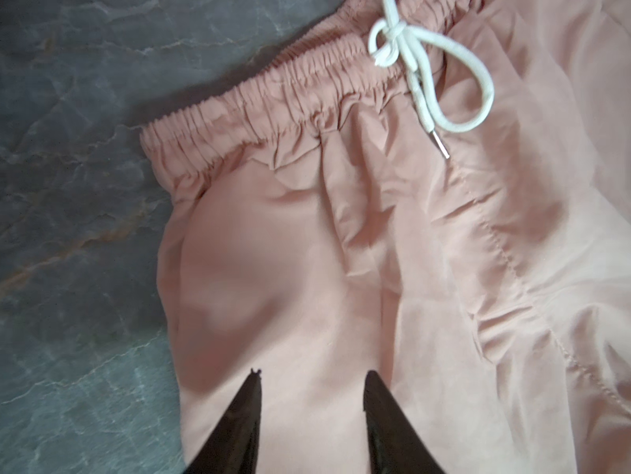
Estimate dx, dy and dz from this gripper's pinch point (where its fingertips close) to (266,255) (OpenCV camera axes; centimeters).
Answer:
(-2.1, -4.2, 3.0)

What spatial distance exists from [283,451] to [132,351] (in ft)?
0.302

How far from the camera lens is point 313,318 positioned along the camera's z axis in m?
0.136

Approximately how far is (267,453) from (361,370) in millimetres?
63

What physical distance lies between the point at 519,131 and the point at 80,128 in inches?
8.89

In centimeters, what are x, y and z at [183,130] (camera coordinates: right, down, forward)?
(-6.3, -4.8, 12.6)

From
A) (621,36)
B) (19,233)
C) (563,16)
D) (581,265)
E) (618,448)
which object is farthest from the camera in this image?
(621,36)

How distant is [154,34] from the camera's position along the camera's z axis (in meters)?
0.139

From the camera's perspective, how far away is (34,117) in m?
0.124

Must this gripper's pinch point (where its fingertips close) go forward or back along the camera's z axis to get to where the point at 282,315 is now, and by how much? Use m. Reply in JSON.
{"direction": "forward", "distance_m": 0.030}

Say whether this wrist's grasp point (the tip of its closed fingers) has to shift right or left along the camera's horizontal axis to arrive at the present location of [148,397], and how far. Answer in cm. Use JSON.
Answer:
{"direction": "left", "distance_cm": 8.2}

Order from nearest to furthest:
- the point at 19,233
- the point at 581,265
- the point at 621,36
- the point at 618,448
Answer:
the point at 19,233
the point at 581,265
the point at 618,448
the point at 621,36

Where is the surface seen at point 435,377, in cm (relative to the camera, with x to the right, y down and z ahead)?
(5.7, 6.2, 12.8)

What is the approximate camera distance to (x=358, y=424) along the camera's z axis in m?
0.152

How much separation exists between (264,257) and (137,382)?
0.088m

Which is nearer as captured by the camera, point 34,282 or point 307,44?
point 34,282

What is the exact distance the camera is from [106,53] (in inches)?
5.24

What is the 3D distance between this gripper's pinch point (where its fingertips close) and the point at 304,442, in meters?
0.074

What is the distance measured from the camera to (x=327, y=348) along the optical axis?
0.142m

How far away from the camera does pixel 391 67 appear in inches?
5.75

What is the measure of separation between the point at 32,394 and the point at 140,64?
0.513 feet

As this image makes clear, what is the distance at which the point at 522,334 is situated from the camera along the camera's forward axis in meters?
0.177

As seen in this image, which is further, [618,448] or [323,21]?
[618,448]

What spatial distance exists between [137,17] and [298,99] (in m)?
0.095

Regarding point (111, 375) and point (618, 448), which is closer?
point (111, 375)

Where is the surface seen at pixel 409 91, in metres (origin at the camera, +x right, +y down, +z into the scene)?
(0.053, -0.076, 0.150)

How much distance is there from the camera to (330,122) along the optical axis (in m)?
0.136
